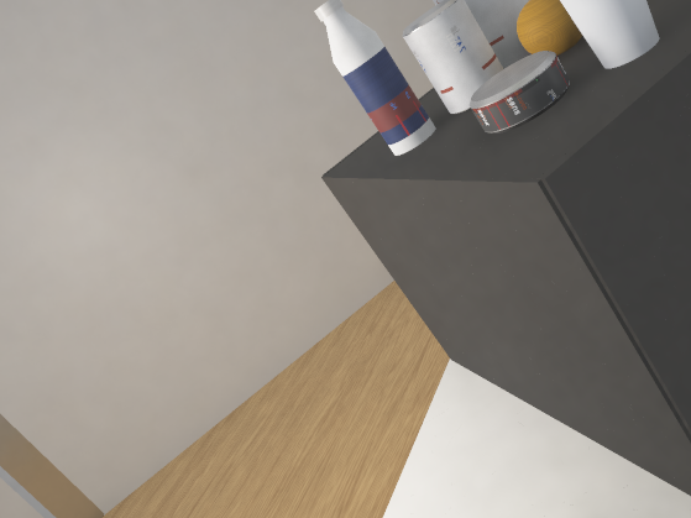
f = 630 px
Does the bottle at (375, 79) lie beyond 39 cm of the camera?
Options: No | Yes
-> Yes
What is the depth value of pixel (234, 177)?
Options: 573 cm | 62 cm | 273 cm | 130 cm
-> 273 cm
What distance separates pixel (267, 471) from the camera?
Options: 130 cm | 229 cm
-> 229 cm
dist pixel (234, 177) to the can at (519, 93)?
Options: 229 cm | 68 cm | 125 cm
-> 229 cm
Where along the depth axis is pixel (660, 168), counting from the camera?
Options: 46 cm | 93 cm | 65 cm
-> 46 cm
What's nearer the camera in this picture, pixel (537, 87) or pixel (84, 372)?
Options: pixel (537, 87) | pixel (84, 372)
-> pixel (537, 87)
